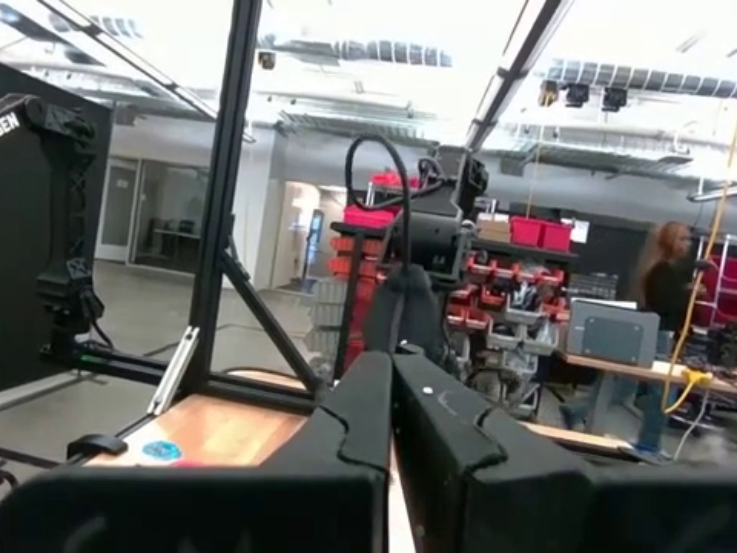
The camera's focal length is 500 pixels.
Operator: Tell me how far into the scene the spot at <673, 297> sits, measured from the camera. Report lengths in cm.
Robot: 336.3 cm
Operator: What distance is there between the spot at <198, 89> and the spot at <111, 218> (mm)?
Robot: 1488 mm
